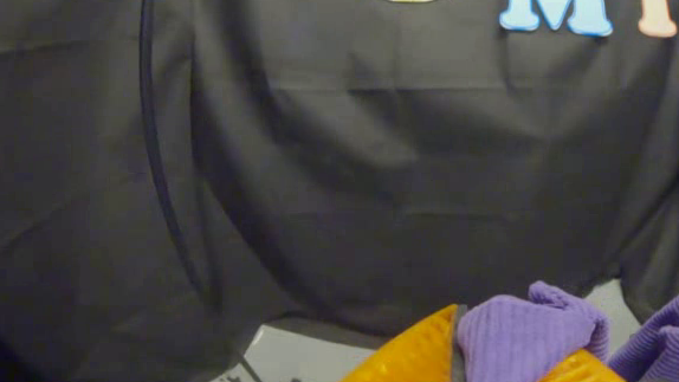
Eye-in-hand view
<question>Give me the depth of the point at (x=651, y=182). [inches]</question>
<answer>29.6 inches.</answer>
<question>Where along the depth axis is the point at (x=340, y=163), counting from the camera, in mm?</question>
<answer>816 millimeters.</answer>
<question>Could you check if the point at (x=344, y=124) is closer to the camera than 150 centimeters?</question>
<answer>Yes.</answer>
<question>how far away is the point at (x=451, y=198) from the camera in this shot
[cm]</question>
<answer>81.4 centimeters.</answer>
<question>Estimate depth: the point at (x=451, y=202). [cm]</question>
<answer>81.8 centimeters.</answer>
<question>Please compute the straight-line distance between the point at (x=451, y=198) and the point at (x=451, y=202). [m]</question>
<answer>0.013 meters.</answer>
